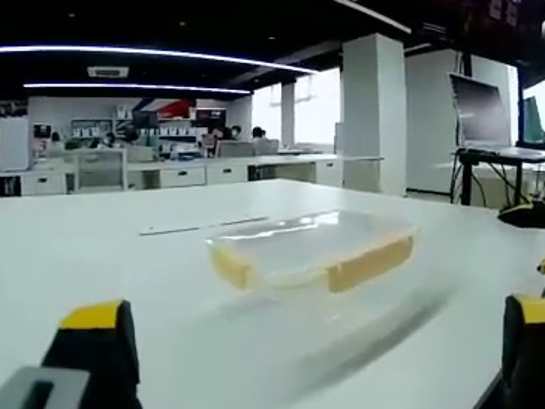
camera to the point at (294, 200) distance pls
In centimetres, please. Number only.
95.6
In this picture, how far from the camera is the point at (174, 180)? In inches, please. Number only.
100.7
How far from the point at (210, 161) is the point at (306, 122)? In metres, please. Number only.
3.352
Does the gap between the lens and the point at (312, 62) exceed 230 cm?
Yes
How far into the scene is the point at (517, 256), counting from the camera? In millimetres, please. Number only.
368
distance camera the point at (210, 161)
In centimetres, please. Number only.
309.7
